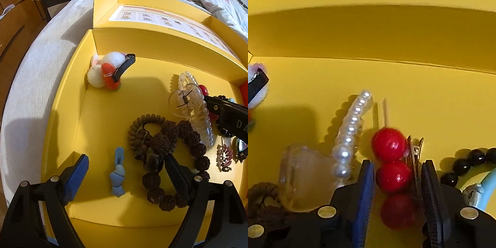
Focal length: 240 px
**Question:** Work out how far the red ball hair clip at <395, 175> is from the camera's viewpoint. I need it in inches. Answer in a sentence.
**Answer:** Measured from the camera, the red ball hair clip at <395, 175> is 4.7 inches away.

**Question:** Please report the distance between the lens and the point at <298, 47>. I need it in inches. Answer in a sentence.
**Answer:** The z-distance from the camera to the point at <298, 47> is 7.0 inches.

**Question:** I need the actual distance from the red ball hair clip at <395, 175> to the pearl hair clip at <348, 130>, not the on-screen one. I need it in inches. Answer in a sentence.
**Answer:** In the real scene, the red ball hair clip at <395, 175> and the pearl hair clip at <348, 130> are separated by 1.4 inches, point to point.

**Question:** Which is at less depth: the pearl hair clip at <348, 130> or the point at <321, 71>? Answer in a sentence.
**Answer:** For the pearl hair clip at <348, 130> versus the point at <321, 71>, closer to the camera is the pearl hair clip at <348, 130>.

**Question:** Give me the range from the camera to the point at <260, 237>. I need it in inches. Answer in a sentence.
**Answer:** By my estimate, the point at <260, 237> is 2.7 inches from the camera.

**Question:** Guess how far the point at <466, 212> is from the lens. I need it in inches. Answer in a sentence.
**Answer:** The point at <466, 212> is at a depth of 3.1 inches.

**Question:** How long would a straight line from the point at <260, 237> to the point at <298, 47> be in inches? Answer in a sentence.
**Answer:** The Euclidean distance from the point at <260, 237> to the point at <298, 47> measures 5.8 inches.

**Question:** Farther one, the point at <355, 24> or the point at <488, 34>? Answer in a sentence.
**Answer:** Of the two, the point at <355, 24> and the point at <488, 34>, the farther is the point at <355, 24>.

